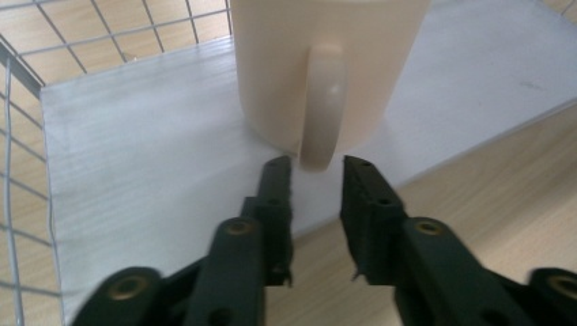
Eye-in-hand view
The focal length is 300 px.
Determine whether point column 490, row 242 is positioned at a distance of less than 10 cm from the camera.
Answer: no
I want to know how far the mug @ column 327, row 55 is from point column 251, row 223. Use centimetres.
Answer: Taking depth into account, the mug @ column 327, row 55 and point column 251, row 223 are 5.1 cm apart.
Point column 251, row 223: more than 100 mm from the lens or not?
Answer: no
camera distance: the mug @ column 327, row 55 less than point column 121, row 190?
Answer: yes
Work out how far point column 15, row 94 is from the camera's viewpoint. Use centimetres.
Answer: The range from the camera to point column 15, row 94 is 19.8 cm.
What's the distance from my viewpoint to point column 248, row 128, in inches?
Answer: Looking through the camera, point column 248, row 128 is about 6.9 in away.
